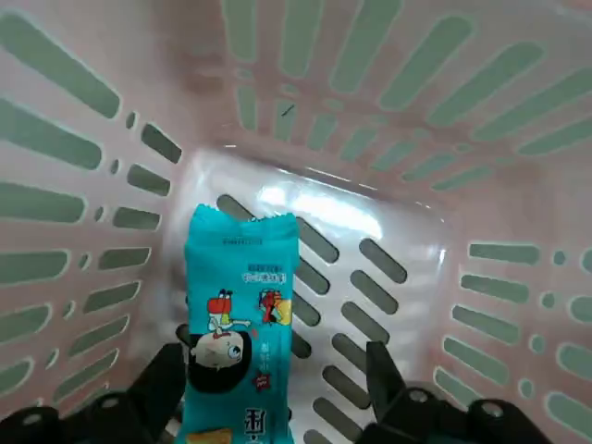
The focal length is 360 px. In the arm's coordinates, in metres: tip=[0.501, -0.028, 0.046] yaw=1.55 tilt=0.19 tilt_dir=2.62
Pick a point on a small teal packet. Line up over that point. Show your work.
Small teal packet: at (240, 323)
Where the gripper would land: (277, 344)
Error right in the picture: about -0.016 m
Error up in the picture: about 0.010 m
Picture right, in the arm's axes = (cos(yaw), sin(yaw)) = (cos(1.55), sin(1.55)) = (0.021, 1.000)
Picture up, in the arm's axes = (-sin(yaw), cos(yaw)) = (-1.000, 0.021)
Move = error right * picture right + error up * picture up = -0.016 * (0.021, 1.000) + 0.010 * (-1.000, 0.021) = (-0.010, -0.016) m
Target = tip + move = (0.501, -0.028) + (-0.010, -0.016) = (0.491, -0.044) m
Distance to move = sqrt((-0.010)^2 + (-0.016)^2) = 0.019 m
Lined up before the move (within 0.02 m)? 0.019 < 0.02, so yes
